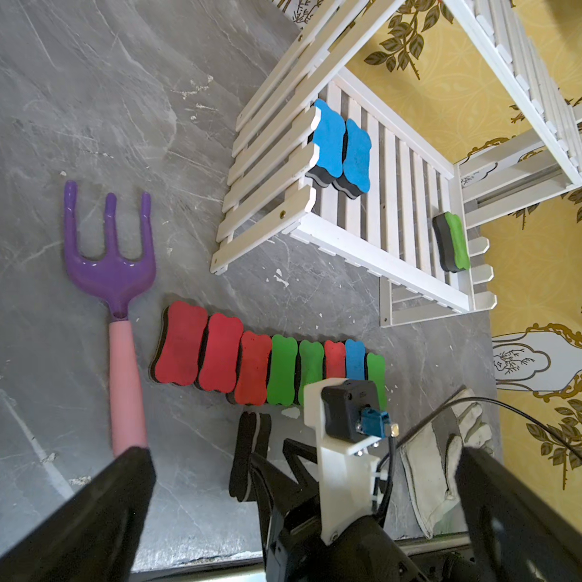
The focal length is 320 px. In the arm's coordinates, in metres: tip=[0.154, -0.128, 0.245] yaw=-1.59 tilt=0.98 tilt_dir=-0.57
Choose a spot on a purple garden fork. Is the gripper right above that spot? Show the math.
Purple garden fork: pixel (107, 263)
Going straight down, the gripper lands at: (130, 421)
Gap right in the picture ≈ -0.034 m
Gap up in the picture ≈ 0.124 m
Picture right, in the arm's axes = (cos(yaw), sin(yaw)) = (cos(-1.59), sin(-1.59)) = (-0.019, -1.000)
Picture up, in the arm's axes = (-sin(yaw), cos(yaw)) = (1.000, -0.019)
Move = gap right × picture right + gap up × picture up = -0.034 × (-0.019, -1.000) + 0.124 × (1.000, -0.019) = (0.125, 0.032) m
New position = tip + move = (0.154, -0.128) + (0.125, 0.032) = (0.279, -0.096) m
Distance to move = √(0.125² + 0.032²) = 0.129 m
Lined up (within 0.02 m)? 0.129 ≥ 0.02, so no
